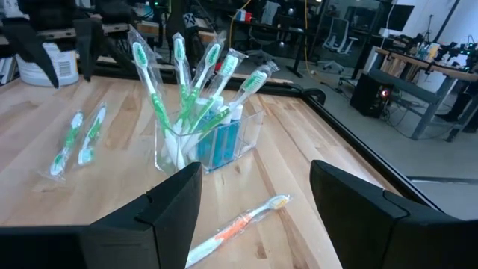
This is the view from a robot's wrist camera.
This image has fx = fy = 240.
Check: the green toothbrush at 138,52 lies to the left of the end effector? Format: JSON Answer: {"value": true}
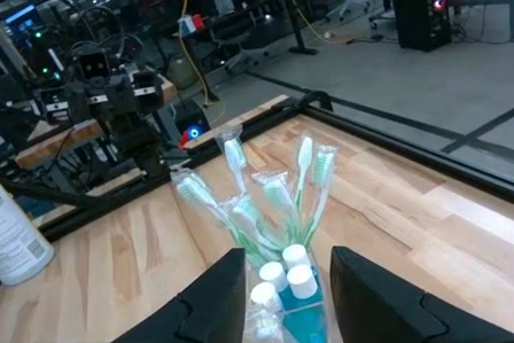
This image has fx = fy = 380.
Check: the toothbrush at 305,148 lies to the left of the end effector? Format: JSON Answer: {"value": false}
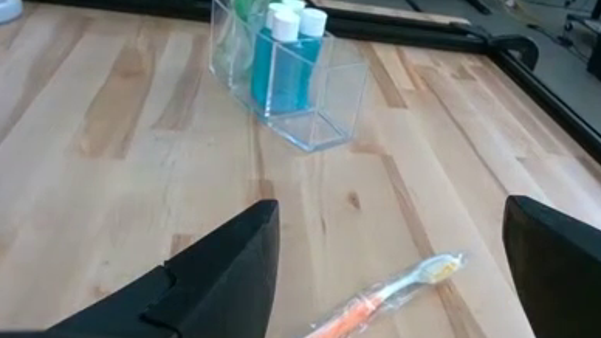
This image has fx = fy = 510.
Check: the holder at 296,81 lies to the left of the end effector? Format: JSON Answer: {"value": true}
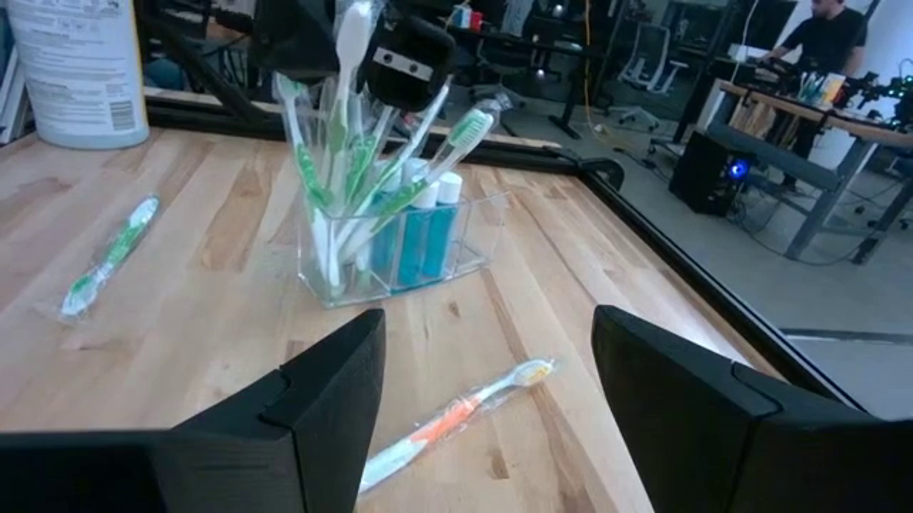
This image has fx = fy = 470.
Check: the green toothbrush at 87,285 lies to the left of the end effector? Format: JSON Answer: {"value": true}
